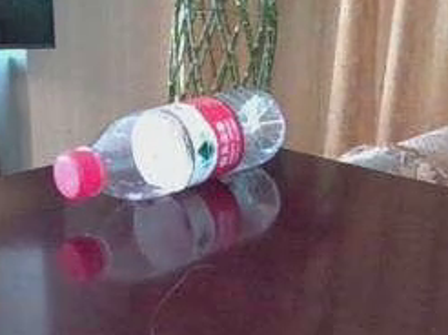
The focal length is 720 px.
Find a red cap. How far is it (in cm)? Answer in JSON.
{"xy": [79, 172], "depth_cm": 46.4}
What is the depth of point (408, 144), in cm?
149.5
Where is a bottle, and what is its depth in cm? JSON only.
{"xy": [162, 150], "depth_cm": 50.3}
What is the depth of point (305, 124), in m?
2.638
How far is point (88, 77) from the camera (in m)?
2.740
